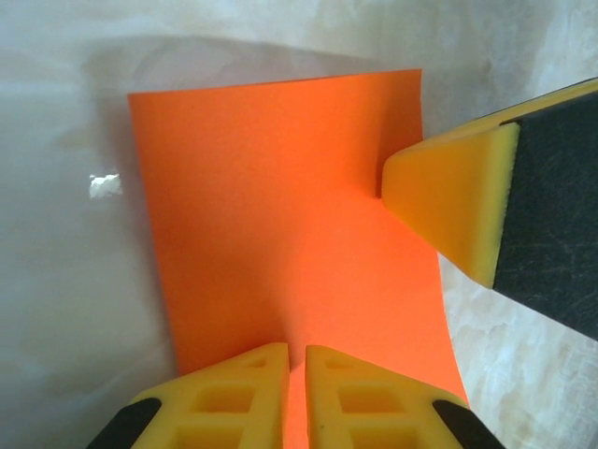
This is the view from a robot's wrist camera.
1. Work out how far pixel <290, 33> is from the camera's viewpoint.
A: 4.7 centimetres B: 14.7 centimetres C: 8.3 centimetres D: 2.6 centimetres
C
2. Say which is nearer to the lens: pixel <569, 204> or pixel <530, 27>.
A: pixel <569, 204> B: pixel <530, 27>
A
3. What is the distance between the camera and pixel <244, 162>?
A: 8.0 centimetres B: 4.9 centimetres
A
